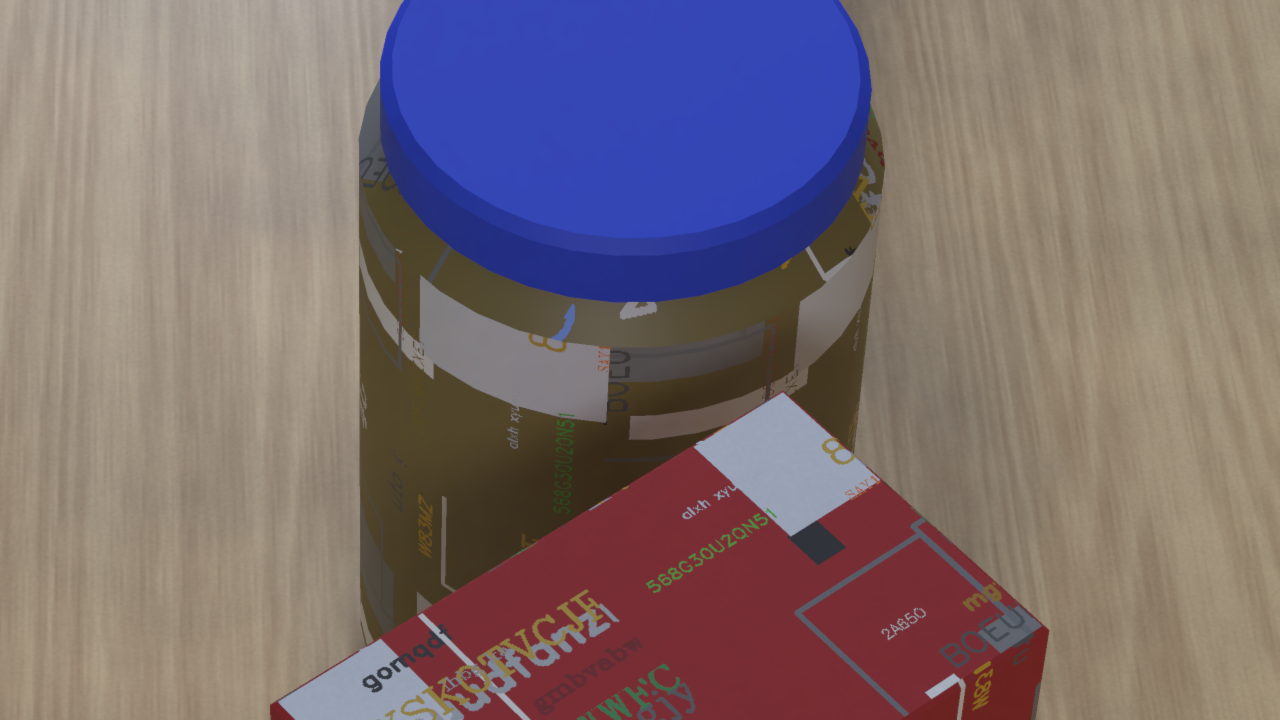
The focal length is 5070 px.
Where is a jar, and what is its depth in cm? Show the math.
Pixel: (595, 259)
Endpoints: (359, 322), (867, 322)
Apparent span = 867 − 359 = 508 px
Actual span ≈ 8.6 cm
Distance = focal length × actual span ÷ apparent span = 5070 × 8.6 ÷ 508 = 85.8 cm
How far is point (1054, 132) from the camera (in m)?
1.033
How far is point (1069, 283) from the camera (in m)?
1.005
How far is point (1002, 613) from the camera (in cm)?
73.0
